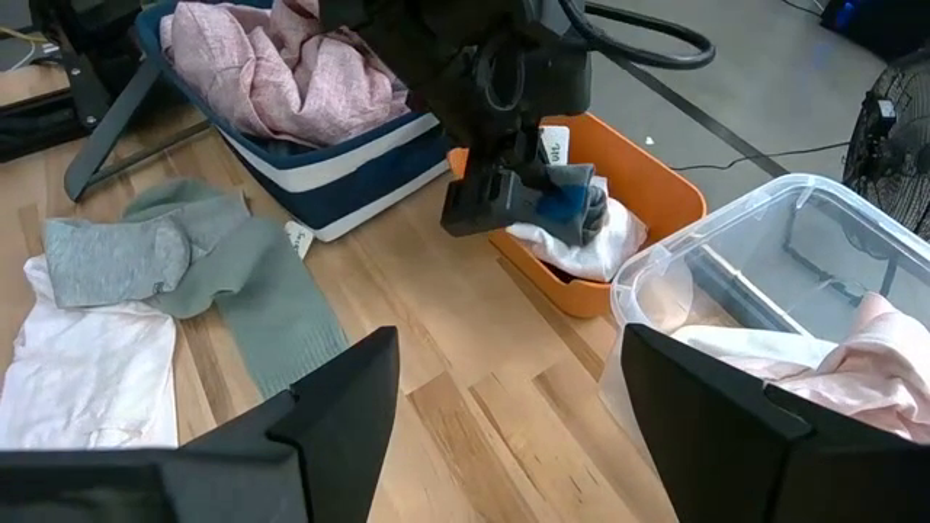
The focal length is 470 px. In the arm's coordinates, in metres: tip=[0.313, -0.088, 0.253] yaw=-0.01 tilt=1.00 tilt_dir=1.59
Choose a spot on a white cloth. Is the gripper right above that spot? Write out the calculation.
White cloth: pixel (89, 384)
Where the gripper would land: (506, 521)
Error right in the image: about -0.327 m
Error up in the image: about 0.093 m
Image right, in the arm's axes = (cos(yaw), sin(yaw)) = (cos(-0.01), sin(-0.01)) = (1.000, -0.010)
Image up, in the arm's axes = (-sin(yaw), cos(yaw)) = (0.010, 1.000)
Move = error right * image right + error up * image up = -0.327 * (1.000, -0.010) + 0.093 * (0.010, 1.000) = (-0.326, 0.096) m
New position = tip + move = (0.313, -0.088) + (-0.326, 0.096) = (-0.013, 0.008) m
Length of the move = sqrt((-0.326)^2 + 0.096^2) = 0.340 m
Lined up (within 0.02 m)? 0.340 >= 0.02, so no
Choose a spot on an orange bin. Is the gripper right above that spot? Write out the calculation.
Orange bin: pixel (647, 186)
Where the gripper would land: (506, 521)
Error right in the image: about 0.137 m
Error up in the image: about 0.260 m
Image right, in the arm's axes = (cos(yaw), sin(yaw)) = (cos(-0.01), sin(-0.01)) = (1.000, -0.010)
Image up, in the arm's axes = (-sin(yaw), cos(yaw)) = (0.010, 1.000)
Move = error right * image right + error up * image up = 0.137 * (1.000, -0.010) + 0.260 * (0.010, 1.000) = (0.140, 0.259) m
New position = tip + move = (0.313, -0.088) + (0.140, 0.259) = (0.453, 0.171) m
Length of the move = sqrt(0.140^2 + 0.259^2) = 0.294 m
Lined up (within 0.02 m)? 0.294 >= 0.02, so no
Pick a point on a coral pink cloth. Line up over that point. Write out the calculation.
Coral pink cloth: pixel (292, 79)
Where the gripper would land: (506, 521)
Error right in the image: about -0.164 m
Error up in the image: about 0.297 m
Image right, in the arm's axes = (cos(yaw), sin(yaw)) = (cos(-0.01), sin(-0.01)) = (1.000, -0.010)
Image up, in the arm's axes = (-sin(yaw), cos(yaw)) = (0.010, 1.000)
Move = error right * image right + error up * image up = -0.164 * (1.000, -0.010) + 0.297 * (0.010, 1.000) = (-0.161, 0.299) m
New position = tip + move = (0.313, -0.088) + (-0.161, 0.299) = (0.152, 0.211) m
Length of the move = sqrt((-0.161)^2 + 0.299^2) = 0.340 m
Already lined up (within 0.02 m)? 0.340 >= 0.02, so no
